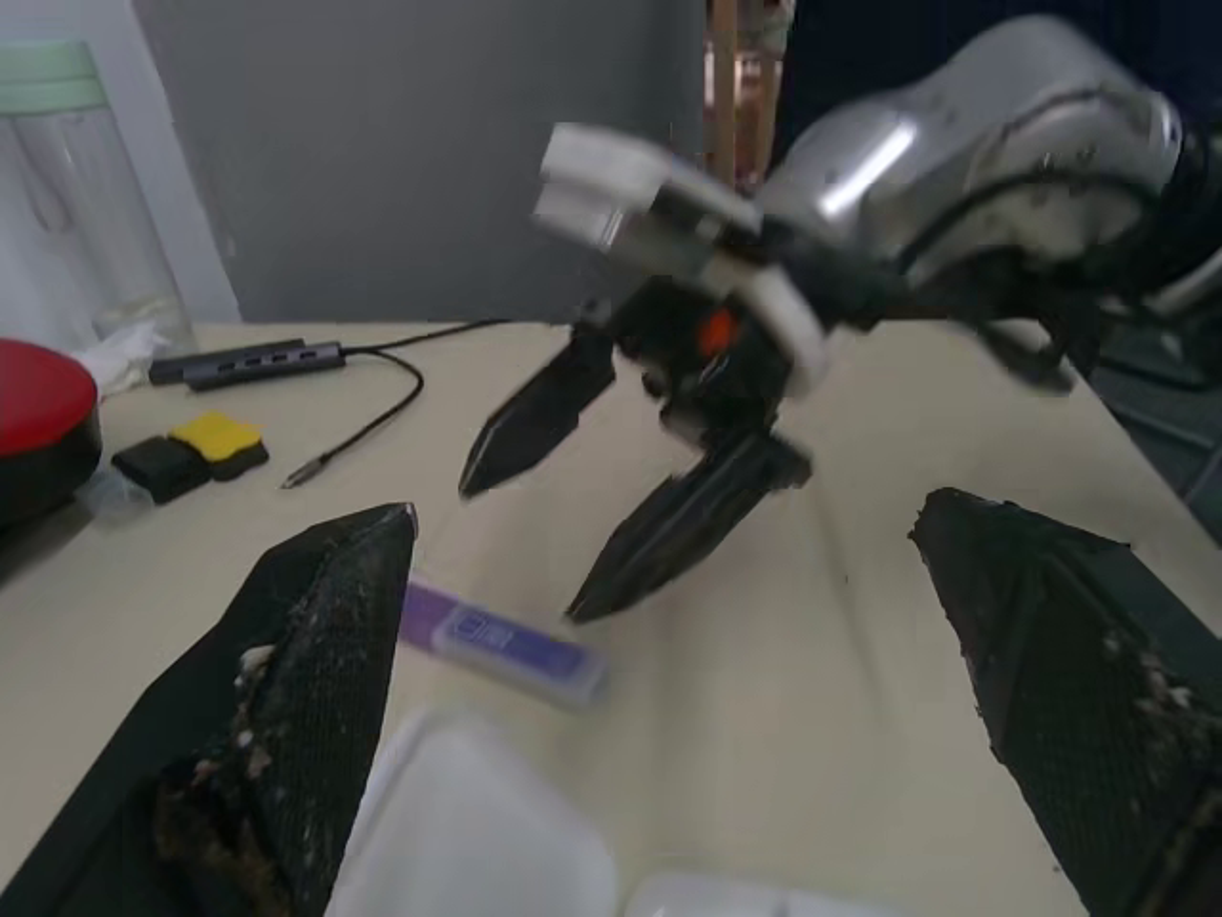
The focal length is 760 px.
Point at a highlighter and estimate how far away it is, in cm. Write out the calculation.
Pixel: (499, 642)
Edges: (489, 675), (510, 619)
Span in the image = sqrt((510 - 489)^2 + (675 - 619)^2) = 60 px
Physical span ≈ 2.7 cm
Distance = focal length * physical span / span in the image = 760 * 2.7 / 60 = 34.2 cm
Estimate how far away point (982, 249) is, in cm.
24.9
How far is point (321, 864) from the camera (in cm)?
6.9
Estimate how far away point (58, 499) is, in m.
0.414
